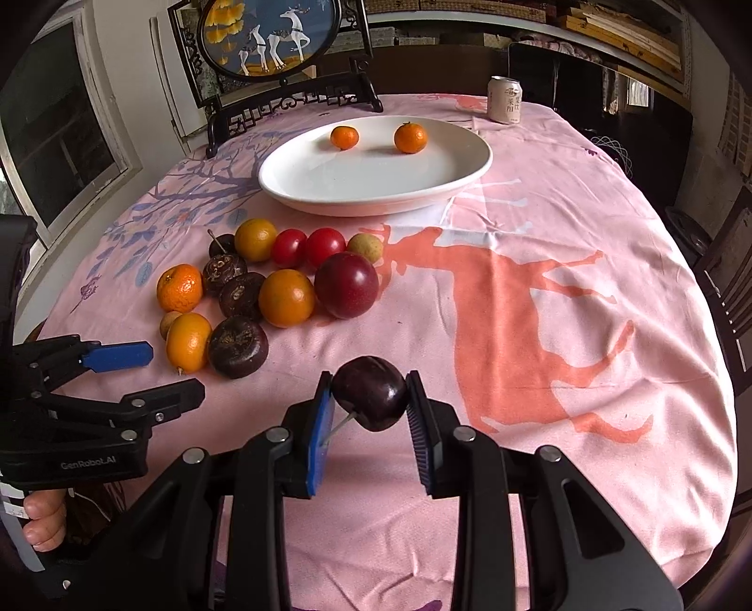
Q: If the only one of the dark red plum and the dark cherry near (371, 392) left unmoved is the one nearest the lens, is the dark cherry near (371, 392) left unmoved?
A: yes
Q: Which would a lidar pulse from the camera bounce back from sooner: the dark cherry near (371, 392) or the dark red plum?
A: the dark cherry
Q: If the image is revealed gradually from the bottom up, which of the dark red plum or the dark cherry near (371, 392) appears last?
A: the dark red plum
